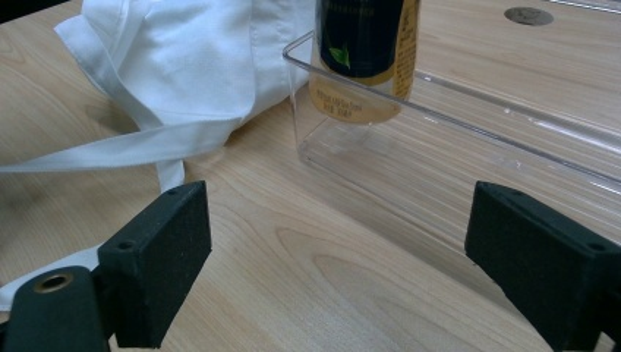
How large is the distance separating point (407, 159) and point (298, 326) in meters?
0.132

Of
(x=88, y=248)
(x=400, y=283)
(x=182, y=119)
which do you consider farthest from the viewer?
(x=182, y=119)

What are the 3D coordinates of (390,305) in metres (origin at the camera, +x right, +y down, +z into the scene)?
(0.040, 0.065, 0.157)

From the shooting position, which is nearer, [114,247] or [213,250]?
[114,247]

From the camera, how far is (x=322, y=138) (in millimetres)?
238

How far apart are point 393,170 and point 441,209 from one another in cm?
4.0

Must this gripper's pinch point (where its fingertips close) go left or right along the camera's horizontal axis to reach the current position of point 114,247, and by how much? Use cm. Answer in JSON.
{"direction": "left", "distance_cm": 4.7}

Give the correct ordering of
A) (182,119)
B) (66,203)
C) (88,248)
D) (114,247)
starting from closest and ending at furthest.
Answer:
1. (114,247)
2. (88,248)
3. (66,203)
4. (182,119)

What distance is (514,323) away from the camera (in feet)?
0.491

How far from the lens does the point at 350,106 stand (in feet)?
0.562

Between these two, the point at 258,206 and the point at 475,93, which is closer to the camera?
the point at 258,206

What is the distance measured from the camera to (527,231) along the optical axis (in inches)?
3.04

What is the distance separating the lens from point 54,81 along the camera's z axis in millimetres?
315

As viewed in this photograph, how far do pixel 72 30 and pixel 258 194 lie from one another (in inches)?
7.38

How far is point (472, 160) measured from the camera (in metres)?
0.219

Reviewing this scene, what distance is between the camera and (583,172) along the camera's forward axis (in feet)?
0.351

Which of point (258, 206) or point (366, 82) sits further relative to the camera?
point (258, 206)

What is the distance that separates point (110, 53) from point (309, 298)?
26.9 centimetres

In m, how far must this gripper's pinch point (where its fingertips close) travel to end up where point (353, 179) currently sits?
0.102

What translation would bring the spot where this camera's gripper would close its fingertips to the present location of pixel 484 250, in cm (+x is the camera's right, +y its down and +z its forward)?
(4.3, 1.5, -1.9)

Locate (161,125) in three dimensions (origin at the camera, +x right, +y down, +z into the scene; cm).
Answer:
(-10.8, -3.7, 23.1)

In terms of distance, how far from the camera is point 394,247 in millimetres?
179

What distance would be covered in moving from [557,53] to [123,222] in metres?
0.399

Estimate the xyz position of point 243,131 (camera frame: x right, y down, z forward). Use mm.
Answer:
(-52, -35, 250)

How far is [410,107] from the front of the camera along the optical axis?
0.463 feet

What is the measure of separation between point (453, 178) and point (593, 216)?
0.079 m

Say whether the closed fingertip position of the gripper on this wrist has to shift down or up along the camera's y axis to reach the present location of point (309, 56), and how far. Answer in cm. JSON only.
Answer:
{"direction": "up", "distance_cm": 7.7}
